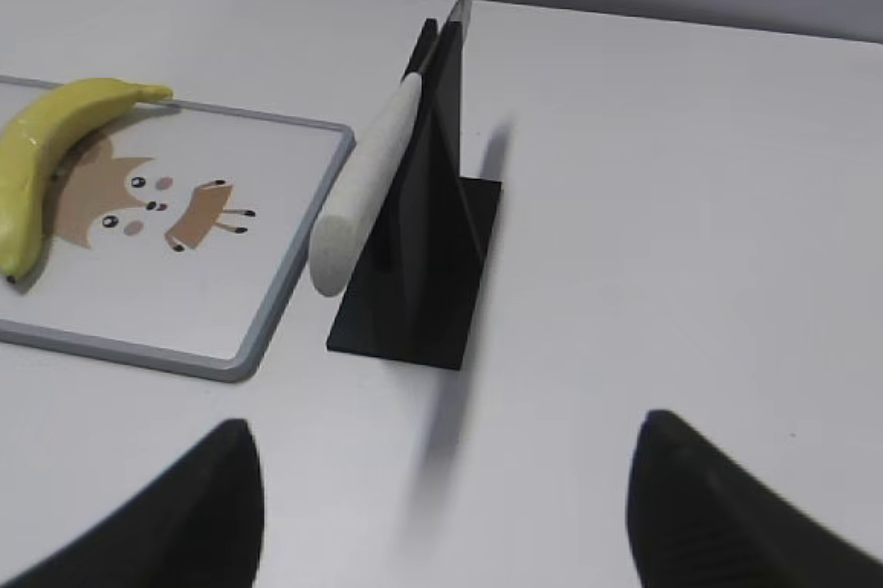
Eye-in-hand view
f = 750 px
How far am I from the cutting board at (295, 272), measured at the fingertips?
approximately 367mm
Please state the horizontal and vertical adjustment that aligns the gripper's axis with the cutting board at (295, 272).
91mm to the left; 95mm down
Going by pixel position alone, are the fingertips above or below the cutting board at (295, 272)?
below
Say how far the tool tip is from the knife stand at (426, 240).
approximately 310mm
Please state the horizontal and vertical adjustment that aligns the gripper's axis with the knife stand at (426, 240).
8mm to the left; 62mm down
